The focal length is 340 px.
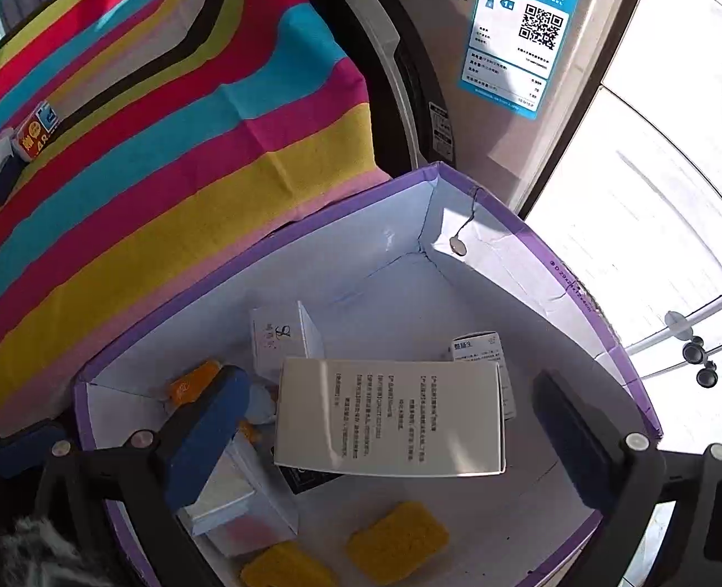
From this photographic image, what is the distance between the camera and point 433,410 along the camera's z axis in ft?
0.366

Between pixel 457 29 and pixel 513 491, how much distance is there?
1.183 ft

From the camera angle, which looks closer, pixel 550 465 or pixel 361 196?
pixel 361 196

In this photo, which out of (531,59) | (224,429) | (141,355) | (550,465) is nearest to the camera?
(224,429)

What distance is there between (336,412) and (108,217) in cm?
18.9

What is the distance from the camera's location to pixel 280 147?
18.6 cm

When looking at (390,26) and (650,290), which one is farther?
(650,290)

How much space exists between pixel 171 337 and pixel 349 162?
0.532 feet

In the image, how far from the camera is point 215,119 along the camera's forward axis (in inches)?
7.96

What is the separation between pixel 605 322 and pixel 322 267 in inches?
7.69

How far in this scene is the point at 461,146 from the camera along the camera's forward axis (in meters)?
0.270

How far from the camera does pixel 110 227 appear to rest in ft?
0.559

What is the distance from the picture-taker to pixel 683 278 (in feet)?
0.696

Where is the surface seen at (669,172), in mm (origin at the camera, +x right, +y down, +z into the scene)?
(246, -93, 176)

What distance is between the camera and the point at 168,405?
0.260 metres

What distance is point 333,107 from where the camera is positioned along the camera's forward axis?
0.195m

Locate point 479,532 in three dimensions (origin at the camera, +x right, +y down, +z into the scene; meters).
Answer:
(0.088, 0.194, 0.211)
